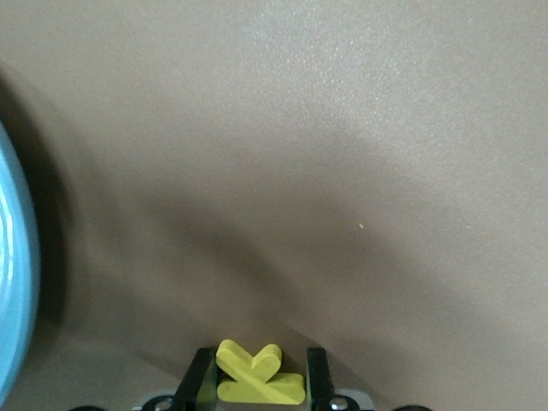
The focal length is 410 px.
Q1. If I'm looking through this camera, how far away is point <86, 238>, in centimeters? No need to be exact.
A1. 15 centimetres.

Q2. Which one is more in the foreground, point <491, 4> or the yellow letter at <255, 372>?
A2. Point <491, 4>.

Q3. How far off is point <370, 339> from whoever took this picture, in centimeters? No need to be exact.
A3. 15 centimetres.

Q4. Which is at a greater distance from the camera, point <261, 8> or point <147, 318>?
A4. Point <147, 318>.

